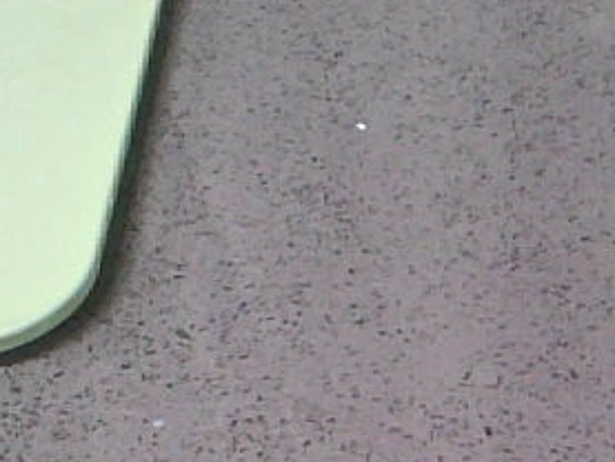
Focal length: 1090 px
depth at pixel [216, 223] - 38 cm.
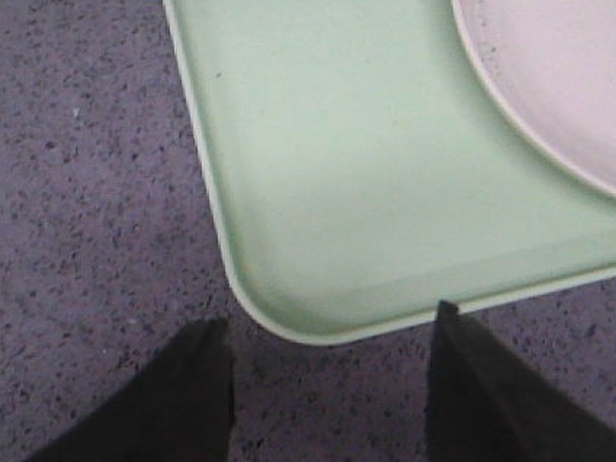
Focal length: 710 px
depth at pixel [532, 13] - 29 cm.
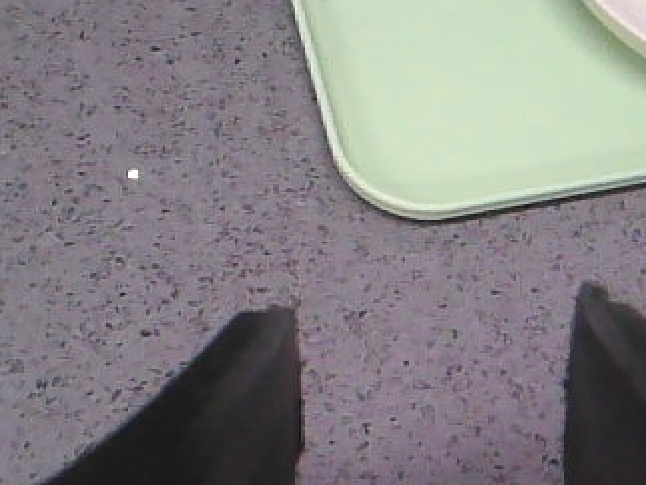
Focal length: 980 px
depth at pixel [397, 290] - 32 cm.
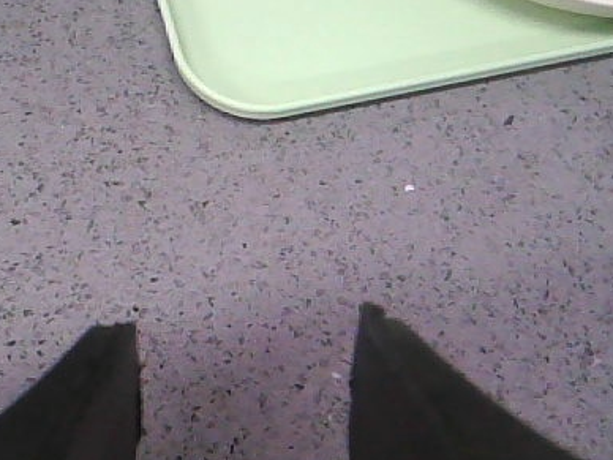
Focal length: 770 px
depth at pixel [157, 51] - 30 cm.
